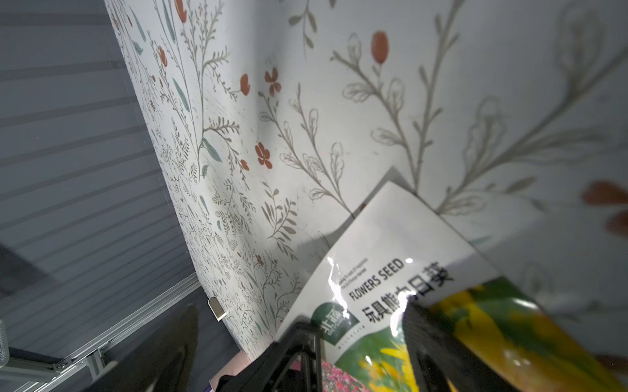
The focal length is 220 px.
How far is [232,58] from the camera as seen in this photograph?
0.122 metres

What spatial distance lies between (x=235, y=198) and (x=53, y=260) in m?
0.560

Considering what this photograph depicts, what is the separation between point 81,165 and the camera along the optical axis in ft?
1.340

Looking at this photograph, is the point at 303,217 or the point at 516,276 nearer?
the point at 516,276

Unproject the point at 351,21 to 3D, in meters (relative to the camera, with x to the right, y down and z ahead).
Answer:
(0.015, -0.050, 0.068)

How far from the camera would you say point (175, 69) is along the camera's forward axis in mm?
188

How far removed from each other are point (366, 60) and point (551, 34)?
40 mm

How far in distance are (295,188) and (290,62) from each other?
0.061 meters

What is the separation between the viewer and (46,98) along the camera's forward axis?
1.080 feet

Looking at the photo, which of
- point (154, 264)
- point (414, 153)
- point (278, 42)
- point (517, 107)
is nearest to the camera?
point (517, 107)

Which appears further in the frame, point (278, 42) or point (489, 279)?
point (278, 42)

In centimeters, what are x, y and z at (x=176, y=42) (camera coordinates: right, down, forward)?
(-9.6, -10.5, 16.6)

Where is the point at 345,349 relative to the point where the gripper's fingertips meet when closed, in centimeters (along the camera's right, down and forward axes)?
(2.4, 3.5, 3.4)

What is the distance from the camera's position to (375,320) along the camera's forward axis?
11.2cm

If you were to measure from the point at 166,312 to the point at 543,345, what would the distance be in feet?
3.517

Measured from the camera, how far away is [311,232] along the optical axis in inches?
5.28

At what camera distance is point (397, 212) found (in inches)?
3.30

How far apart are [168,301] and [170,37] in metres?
0.960

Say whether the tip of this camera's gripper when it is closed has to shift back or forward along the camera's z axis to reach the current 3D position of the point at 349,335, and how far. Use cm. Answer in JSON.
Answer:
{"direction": "forward", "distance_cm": 2.8}

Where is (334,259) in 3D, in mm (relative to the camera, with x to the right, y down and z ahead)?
(16, 33, 117)

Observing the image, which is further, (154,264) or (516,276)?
(154,264)

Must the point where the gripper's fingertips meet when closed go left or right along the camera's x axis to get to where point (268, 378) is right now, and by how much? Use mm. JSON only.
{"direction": "left", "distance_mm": 19}

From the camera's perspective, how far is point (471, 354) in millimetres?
62

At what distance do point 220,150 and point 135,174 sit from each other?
42.5cm

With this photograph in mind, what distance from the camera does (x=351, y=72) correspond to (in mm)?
75

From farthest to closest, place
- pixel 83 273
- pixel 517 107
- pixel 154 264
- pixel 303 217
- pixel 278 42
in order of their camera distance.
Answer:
pixel 154 264 > pixel 83 273 > pixel 303 217 > pixel 278 42 > pixel 517 107

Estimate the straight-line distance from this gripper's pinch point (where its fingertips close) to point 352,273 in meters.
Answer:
0.031
